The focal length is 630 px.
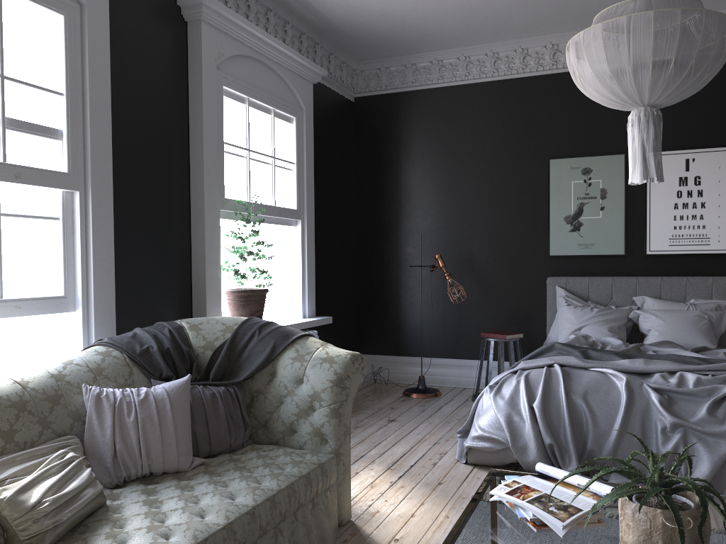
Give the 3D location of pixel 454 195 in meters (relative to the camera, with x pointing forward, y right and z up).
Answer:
(7.34, 1.07, 1.04)

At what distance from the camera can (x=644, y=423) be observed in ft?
13.4

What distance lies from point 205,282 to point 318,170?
2.52 meters

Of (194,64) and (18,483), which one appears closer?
(18,483)

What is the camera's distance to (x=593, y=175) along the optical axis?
6708 mm

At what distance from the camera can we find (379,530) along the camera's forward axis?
3426 mm

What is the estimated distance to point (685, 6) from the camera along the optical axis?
2.93 metres

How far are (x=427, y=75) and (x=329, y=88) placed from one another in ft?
3.91

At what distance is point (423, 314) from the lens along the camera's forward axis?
297 inches

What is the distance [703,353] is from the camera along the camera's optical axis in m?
5.26

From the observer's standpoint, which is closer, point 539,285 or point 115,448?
point 115,448

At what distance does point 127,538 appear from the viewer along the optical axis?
2332 mm

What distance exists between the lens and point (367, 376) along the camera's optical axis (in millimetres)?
7796

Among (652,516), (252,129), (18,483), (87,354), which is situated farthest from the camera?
(252,129)

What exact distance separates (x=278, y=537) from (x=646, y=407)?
261cm

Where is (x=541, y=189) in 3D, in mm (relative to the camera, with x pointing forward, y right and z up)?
(6965, 1976, 1054)

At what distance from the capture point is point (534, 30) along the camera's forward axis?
6.65 meters

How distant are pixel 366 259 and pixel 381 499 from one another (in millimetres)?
4254

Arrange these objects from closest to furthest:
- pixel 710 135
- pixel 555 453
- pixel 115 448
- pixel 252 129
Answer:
pixel 115 448
pixel 555 453
pixel 252 129
pixel 710 135

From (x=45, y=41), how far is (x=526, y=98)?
16.5ft

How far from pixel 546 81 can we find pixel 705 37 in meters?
4.20

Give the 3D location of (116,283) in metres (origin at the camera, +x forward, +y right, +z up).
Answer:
(4.16, -1.63, 0.01)

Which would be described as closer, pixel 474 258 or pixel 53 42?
pixel 53 42
